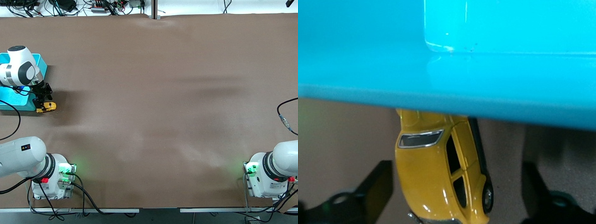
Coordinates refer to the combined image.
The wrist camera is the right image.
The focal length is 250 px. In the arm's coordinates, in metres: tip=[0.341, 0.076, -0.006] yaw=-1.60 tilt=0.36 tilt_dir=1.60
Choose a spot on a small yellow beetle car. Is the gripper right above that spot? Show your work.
Small yellow beetle car: pixel (443, 176)
Spot straight below the gripper: (457, 178)
Error right in the picture ≈ 0.006 m (measured parallel to the ground, though from here the point appears left of the landing spot)
Error up in the picture ≈ 0.015 m
Picture right, in the arm's axes = (cos(yaw), sin(yaw)) = (cos(-1.60), sin(-1.60)) = (-0.029, -1.000)
Picture up, in the arm's axes = (-sin(yaw), cos(yaw)) = (1.000, -0.029)
Move = error right × picture right + error up × picture up = 0.006 × (-0.029, -1.000) + 0.015 × (1.000, -0.029) = (0.015, -0.006) m
Target = tip + move = (0.341, 0.076) + (0.015, -0.006) = (0.356, 0.070) m
Length of the move = √(0.015² + (-0.006)²) = 0.016 m
Lined up (within 0.02 m)? 0.016 < 0.02, so yes
